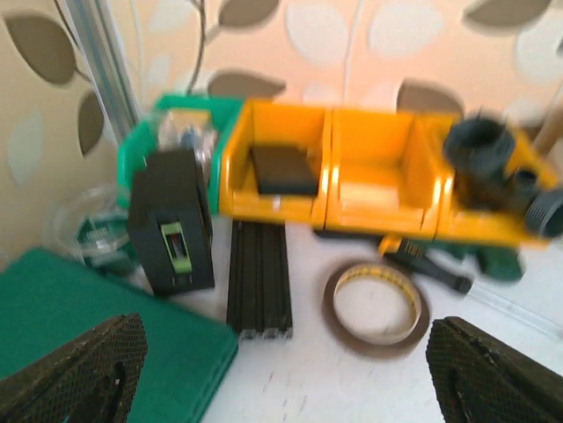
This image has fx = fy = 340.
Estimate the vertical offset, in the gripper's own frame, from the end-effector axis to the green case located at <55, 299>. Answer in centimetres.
11.5 centimetres down.
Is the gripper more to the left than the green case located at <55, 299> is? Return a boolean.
False
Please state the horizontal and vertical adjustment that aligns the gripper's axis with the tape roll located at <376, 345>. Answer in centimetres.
7.4 centimetres to the right, then 15.5 centimetres down.
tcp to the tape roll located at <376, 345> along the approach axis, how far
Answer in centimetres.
14.6 centimetres.
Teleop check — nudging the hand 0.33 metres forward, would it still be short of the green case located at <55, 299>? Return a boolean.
False
